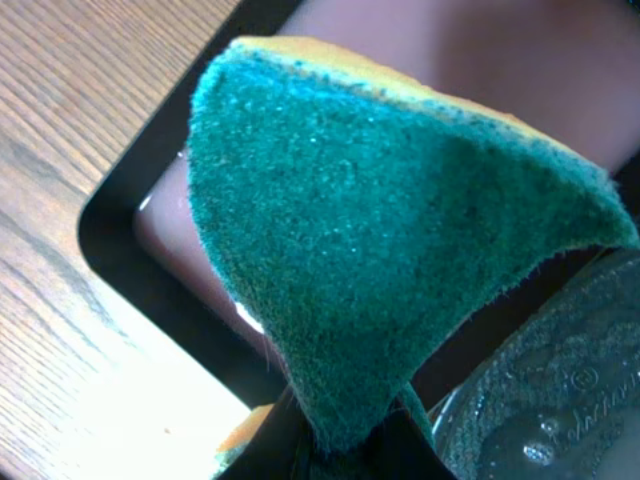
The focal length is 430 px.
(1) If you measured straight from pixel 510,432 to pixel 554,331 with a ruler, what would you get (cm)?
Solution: 6.3 centimetres
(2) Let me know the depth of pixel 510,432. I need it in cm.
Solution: 23.8 centimetres
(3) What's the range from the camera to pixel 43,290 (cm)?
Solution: 26.5 centimetres
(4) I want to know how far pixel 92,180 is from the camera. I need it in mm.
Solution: 250 millimetres
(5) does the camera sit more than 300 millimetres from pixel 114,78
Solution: Nope
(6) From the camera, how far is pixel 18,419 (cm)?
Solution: 28.2 centimetres
